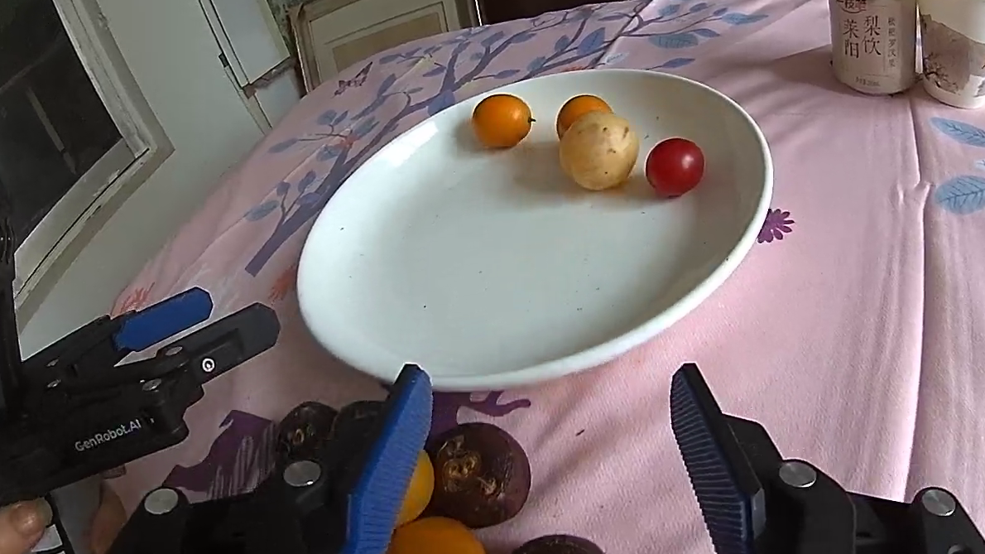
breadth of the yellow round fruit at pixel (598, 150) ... 4.0 cm.
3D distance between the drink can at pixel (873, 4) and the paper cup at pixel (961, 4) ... 6.1 cm.
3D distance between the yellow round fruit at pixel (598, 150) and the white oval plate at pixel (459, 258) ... 9.4 cm.
